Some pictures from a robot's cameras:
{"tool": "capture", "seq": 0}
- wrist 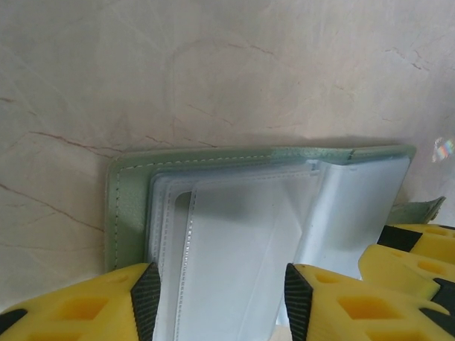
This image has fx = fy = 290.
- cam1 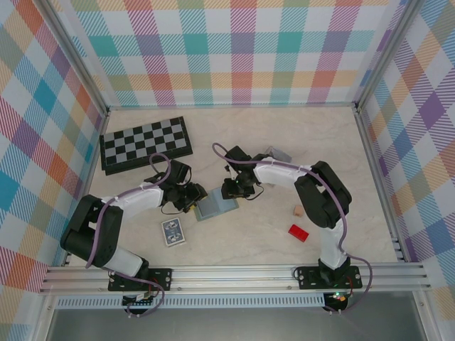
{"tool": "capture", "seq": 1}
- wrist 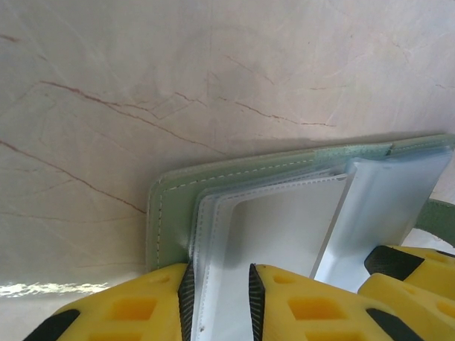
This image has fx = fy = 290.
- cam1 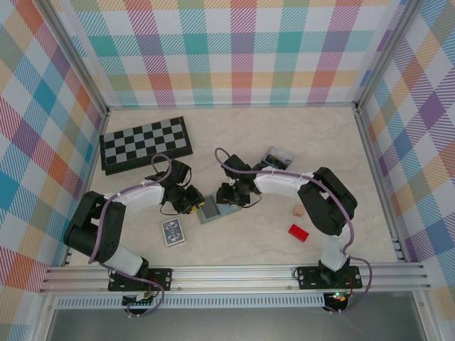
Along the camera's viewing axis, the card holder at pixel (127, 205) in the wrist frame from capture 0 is 8 cm out.
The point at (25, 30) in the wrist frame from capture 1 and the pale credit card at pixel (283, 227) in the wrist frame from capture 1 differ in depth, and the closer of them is the point at (25, 30) in the wrist frame from capture 1.
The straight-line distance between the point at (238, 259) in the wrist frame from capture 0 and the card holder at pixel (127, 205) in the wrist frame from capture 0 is 5 cm.
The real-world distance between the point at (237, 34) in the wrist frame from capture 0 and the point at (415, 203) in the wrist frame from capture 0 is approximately 18 cm.
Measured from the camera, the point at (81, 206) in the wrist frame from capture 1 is 7 cm away.
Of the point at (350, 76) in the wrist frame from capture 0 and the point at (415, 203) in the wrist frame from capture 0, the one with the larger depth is the point at (415, 203) in the wrist frame from capture 0.
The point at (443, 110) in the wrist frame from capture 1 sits 14 cm from the camera.
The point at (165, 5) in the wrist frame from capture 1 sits 6 cm from the camera.
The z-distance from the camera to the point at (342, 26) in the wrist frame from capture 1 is 9 cm.
